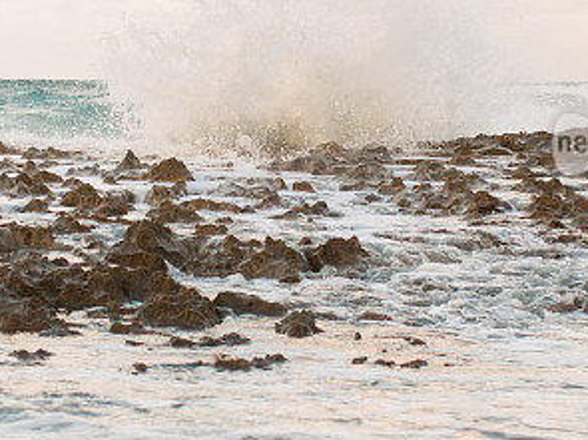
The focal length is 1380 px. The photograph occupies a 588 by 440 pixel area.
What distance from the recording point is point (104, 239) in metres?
9.17

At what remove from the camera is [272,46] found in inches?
706

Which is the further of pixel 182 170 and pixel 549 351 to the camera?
pixel 182 170

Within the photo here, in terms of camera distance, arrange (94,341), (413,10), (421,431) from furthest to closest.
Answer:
(413,10) → (94,341) → (421,431)

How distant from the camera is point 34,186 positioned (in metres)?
11.7

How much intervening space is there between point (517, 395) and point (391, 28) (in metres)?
13.6

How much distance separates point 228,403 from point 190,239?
12.2 ft

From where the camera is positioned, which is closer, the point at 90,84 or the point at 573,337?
the point at 573,337

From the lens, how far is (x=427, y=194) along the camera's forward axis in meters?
11.8

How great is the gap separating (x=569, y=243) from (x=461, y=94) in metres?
10.6

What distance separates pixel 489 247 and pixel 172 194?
10.8 ft

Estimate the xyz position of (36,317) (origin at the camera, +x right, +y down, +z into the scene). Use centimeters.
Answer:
(-123, 47, 655)

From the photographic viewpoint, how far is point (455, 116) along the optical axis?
65.1ft

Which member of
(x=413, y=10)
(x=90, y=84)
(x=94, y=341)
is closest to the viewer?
(x=94, y=341)

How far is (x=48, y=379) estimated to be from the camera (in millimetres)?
5461

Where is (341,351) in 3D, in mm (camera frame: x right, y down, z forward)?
(208, 580, 6180)

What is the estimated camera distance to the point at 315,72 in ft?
58.5

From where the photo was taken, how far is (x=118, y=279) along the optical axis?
23.7 ft

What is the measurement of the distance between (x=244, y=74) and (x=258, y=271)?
9.95 m

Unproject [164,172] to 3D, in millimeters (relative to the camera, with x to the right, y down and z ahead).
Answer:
(-1205, -444, 12786)

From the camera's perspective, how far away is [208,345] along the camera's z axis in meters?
6.18

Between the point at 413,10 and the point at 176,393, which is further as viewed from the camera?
the point at 413,10

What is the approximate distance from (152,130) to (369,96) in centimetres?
291
